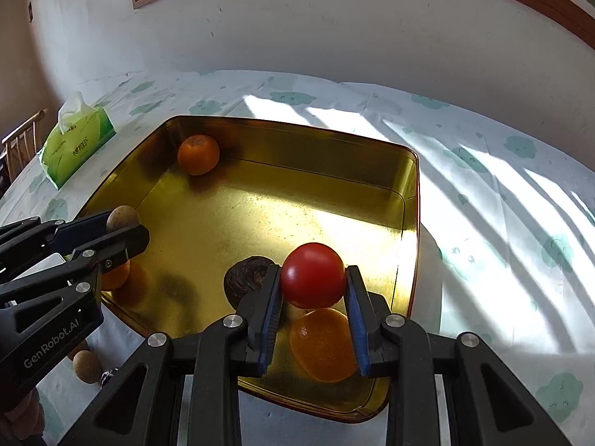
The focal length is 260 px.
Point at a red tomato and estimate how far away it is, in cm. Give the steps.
Pixel: (313, 278)
Edge pixels: (280, 275), (345, 275)
Span in the image = 345 - 280 = 65 px
Actual span ≈ 2.8 cm
Depth = focal length * actual span / span in the image = 260 * 2.8 / 65 = 11.2 cm
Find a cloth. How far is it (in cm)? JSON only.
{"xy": [517, 239], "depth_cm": 17.8}
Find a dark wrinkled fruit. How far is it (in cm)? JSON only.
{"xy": [243, 278], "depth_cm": 13.9}
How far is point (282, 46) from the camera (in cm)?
47.9
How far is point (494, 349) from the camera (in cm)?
12.1
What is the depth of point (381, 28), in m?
0.382
